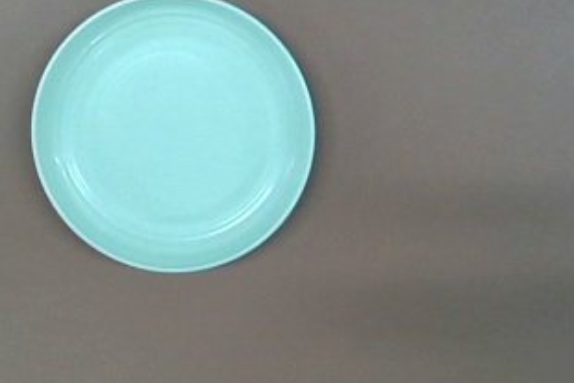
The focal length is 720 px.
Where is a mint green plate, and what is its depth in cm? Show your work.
Pixel: (171, 106)
Edges: (32, 132), (313, 132)
Size in pixels = 313 - 32 = 281 px
True size: about 19.9 cm
Depth = focal length * true size / size in pixels = 720 * 19.9 / 281 = 51.0 cm
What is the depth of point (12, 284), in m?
0.554
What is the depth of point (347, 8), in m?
0.512
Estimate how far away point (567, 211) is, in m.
0.538
